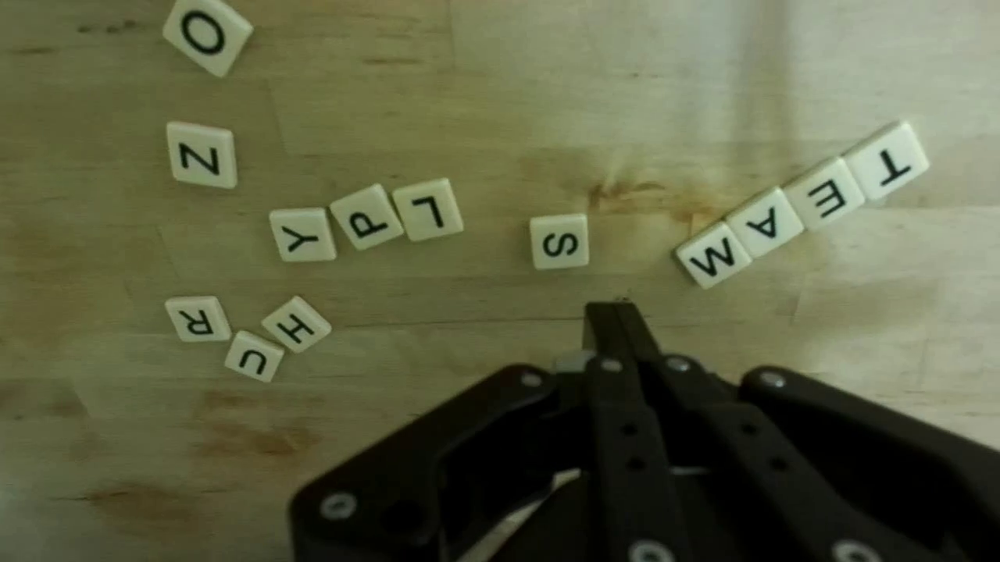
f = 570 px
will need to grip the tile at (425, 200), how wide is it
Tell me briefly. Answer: Somewhere near 1.9 cm.
